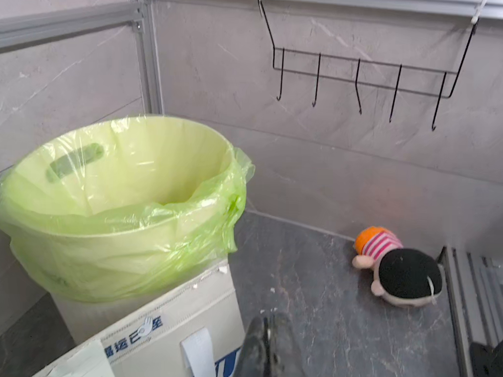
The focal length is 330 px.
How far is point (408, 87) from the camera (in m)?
0.627
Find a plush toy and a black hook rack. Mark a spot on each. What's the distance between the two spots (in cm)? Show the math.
Plush toy: at (408, 276), depth ≈ 57.2 cm
Black hook rack: at (285, 50), depth ≈ 67.8 cm
Gap in the image plane ≈ 45.2 cm
Depth gap = 67.8 - 57.2 = 10.6 cm
Distance = √(gap in the image plane² + depth gap²) = √(45.2² + 10.6²) = 46.4 cm
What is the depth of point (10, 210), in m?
0.319
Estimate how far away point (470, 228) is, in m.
0.705
